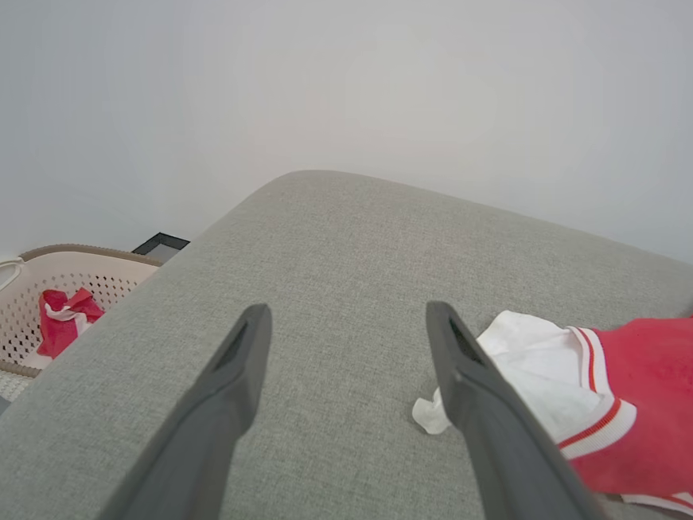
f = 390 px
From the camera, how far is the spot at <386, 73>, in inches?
23.3 inches, roughly.

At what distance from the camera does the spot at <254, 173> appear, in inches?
It's about 30.1 inches away.

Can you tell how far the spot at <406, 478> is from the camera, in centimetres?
Maybe 20.7 centimetres.

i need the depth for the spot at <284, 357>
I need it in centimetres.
The spot at <284, 357> sits about 25.6 centimetres away.

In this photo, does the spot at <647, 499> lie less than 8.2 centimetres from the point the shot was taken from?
No

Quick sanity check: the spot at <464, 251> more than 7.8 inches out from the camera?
Yes

